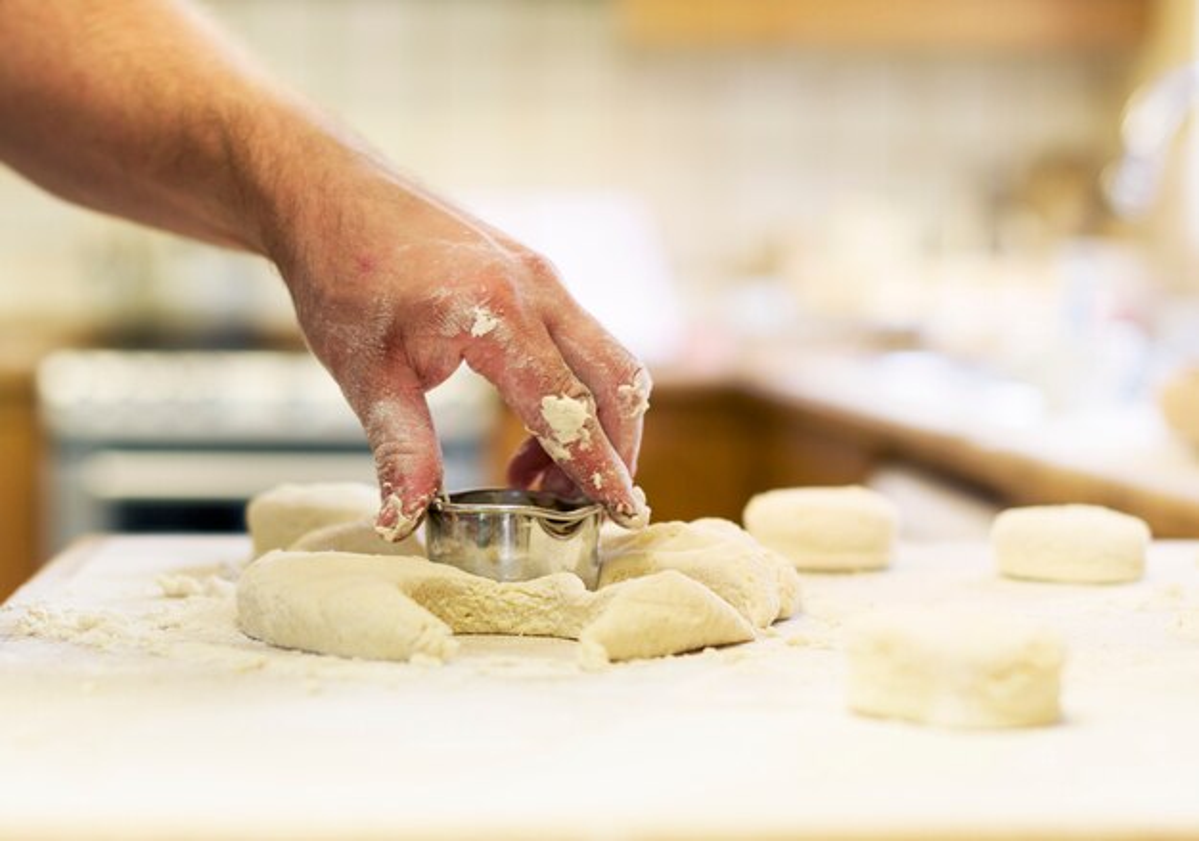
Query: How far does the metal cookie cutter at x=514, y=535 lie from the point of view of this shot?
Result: approximately 96.7 centimetres
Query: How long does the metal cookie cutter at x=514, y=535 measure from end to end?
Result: approximately 6.3 centimetres
